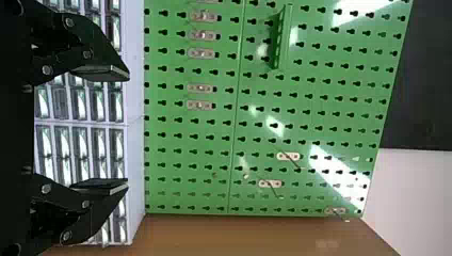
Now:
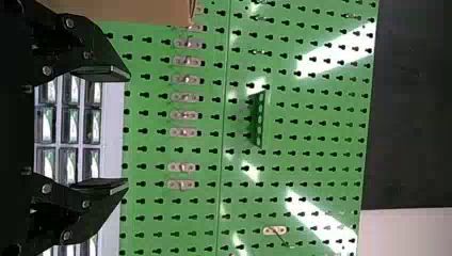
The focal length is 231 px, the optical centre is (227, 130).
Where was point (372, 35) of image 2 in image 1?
out of view
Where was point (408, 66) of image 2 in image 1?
out of view
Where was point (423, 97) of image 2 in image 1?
out of view
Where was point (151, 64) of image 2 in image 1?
out of view
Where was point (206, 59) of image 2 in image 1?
out of view
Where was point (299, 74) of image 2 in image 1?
out of view
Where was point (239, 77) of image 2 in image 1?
out of view
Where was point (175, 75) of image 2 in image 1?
out of view
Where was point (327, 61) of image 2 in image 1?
out of view
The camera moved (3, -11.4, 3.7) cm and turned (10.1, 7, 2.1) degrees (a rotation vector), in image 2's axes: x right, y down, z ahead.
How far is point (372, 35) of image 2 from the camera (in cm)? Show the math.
Same point in image 1: out of view, so can't triangulate
Estimated depth ≈ 82.7 cm
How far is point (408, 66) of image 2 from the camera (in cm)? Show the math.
Same point in image 1: out of view, so can't triangulate
Estimated depth ≈ 97.6 cm
